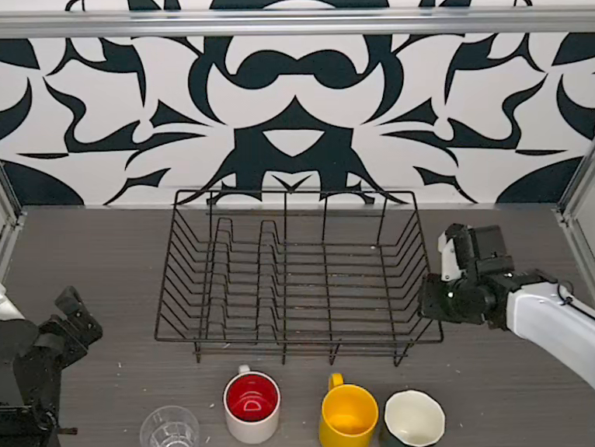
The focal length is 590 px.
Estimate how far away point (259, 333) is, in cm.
97.8
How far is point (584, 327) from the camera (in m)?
0.582
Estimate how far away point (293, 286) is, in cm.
107.9
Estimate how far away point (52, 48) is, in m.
1.013
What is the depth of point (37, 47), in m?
1.007
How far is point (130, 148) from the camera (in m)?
1.172
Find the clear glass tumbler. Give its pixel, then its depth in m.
(169, 438), 0.910 m
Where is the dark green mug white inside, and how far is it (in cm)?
(415, 418), 85.4 cm
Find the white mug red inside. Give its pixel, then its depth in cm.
(251, 399), 93.7 cm
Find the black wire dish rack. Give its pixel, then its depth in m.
(284, 270), 1.103 m
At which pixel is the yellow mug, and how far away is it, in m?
(349, 416), 0.914 m
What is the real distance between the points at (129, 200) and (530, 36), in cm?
82.5
